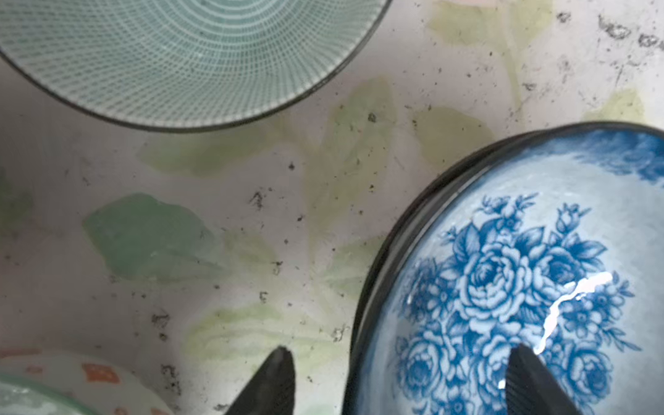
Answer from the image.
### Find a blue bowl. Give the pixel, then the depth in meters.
(595, 282), 0.131 m

